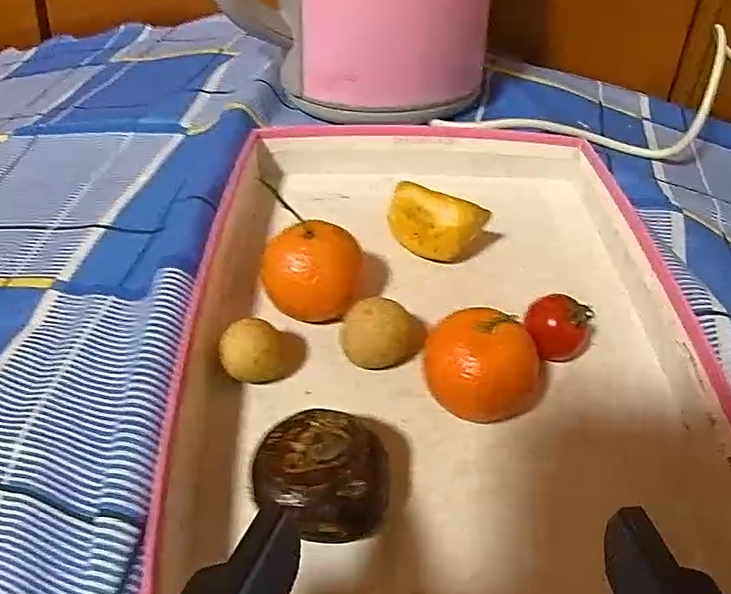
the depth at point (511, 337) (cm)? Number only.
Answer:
17.8
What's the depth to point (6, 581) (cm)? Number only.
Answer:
14.5
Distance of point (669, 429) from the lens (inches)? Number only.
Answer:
7.5
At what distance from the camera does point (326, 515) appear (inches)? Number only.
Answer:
5.8
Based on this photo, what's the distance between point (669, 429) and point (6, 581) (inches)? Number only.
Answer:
9.8
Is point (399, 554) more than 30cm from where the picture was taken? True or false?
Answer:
false
